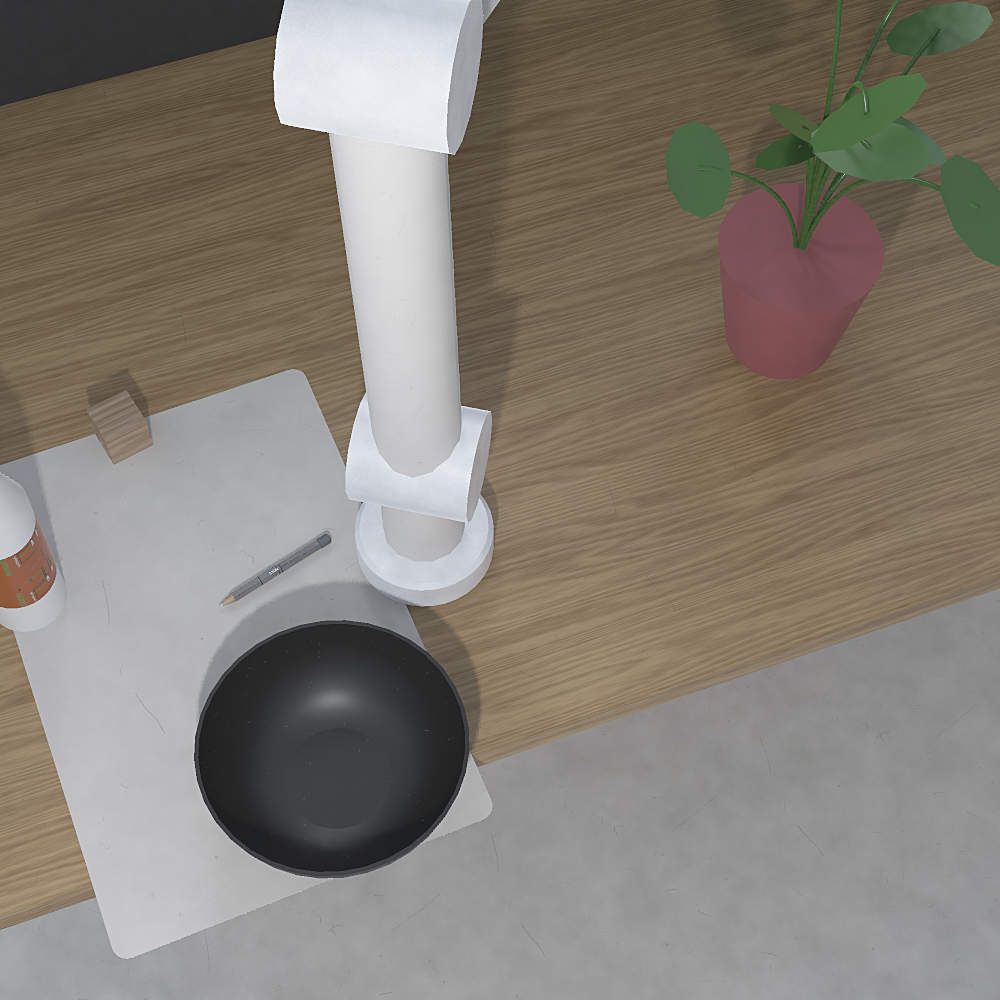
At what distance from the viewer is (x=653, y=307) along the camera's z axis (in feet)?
5.130

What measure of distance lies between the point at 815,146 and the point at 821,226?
27.1cm

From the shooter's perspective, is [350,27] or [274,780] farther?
[274,780]

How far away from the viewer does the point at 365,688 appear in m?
1.355

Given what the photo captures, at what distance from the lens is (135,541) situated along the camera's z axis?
1.440 meters

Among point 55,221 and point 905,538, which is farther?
point 55,221

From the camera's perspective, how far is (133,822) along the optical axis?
4.329 ft

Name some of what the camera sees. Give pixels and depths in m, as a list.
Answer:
- pencil (277,569): 1.419 m

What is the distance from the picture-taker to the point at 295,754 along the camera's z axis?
1.343m

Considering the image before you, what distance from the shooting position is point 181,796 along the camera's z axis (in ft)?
4.364

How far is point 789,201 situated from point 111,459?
1.958 ft

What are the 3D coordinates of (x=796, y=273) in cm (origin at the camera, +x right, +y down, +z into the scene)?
(23.7, -18.1, 143.2)

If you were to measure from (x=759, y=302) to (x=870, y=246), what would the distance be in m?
0.109

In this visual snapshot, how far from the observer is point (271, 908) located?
6.900ft

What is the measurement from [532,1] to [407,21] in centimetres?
90.1

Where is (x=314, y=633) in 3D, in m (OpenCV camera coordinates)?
(-0.138, 0.099, 1.331)

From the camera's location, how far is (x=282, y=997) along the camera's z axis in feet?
6.726

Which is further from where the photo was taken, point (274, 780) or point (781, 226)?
point (781, 226)
